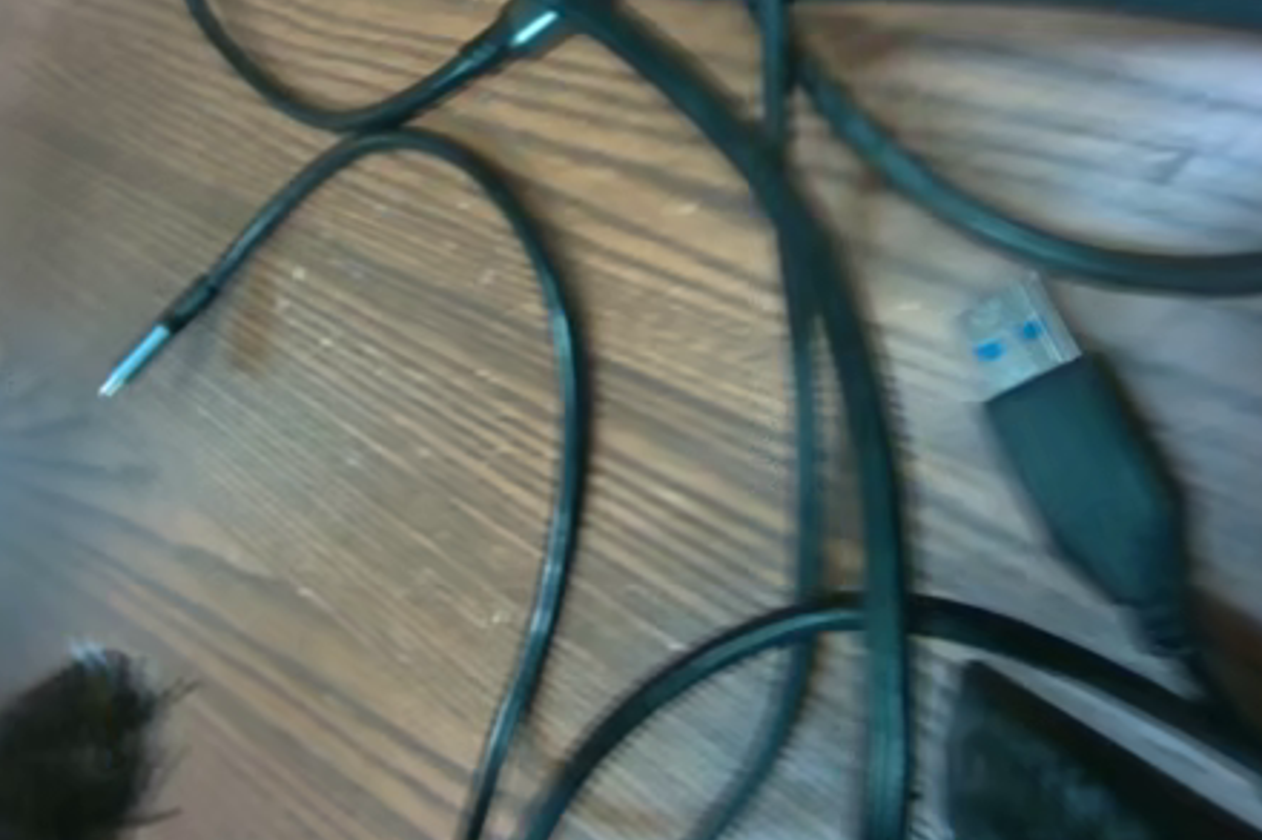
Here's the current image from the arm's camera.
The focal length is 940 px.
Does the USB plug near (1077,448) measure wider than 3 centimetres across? no
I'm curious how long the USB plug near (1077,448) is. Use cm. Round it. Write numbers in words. five centimetres
